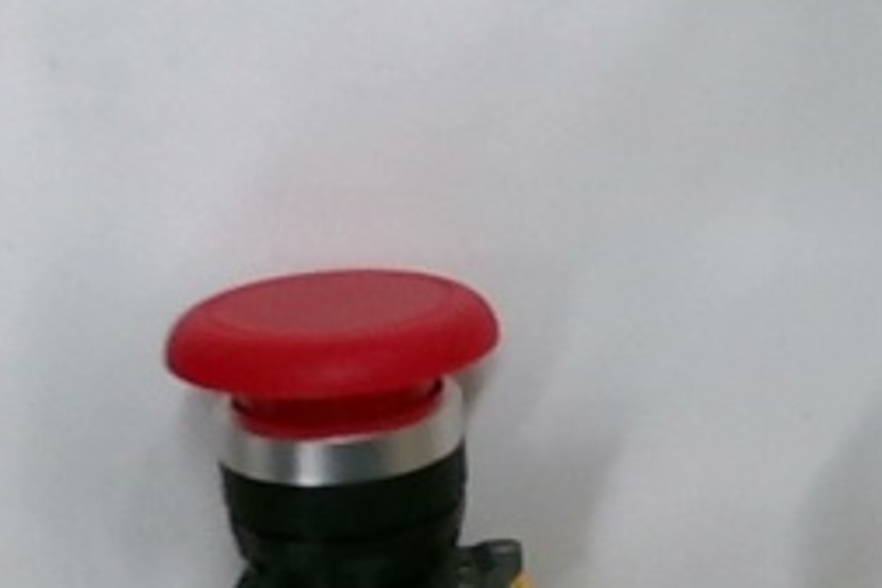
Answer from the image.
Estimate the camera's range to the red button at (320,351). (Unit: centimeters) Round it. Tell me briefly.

The camera sees the red button at (320,351) at a depth of 18 centimeters.

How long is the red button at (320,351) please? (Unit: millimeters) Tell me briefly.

Lengthwise, the red button at (320,351) comes in at around 46 millimeters.

